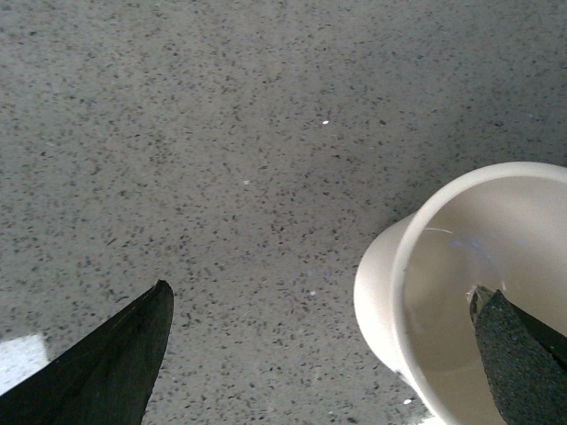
Tell me the distance between the surface at (259, 92) and the surface at (278, 131). Use metres. A rough figure will do.
0.03 m

Less than 0.1 m from the camera: is that where the surface at (11, 173) is?
No

Can you estimate how far the surface at (356, 185) is from the surface at (343, 314) in metres? A rough figure will do.
0.07 m

need distance the surface at (329, 206) to the surface at (11, 173)
Use metres. A rough figure will do.
0.18 m

What depth does the camera see the surface at (329, 206) at in metres? A rough figure will do.
0.20 m

So how far away from us is the surface at (278, 131) in this picture in metres? A rough figure will do.
0.21 m

Distance from camera: which is greater, the surface at (514, 294) or the surface at (259, 92)?
The surface at (259, 92)

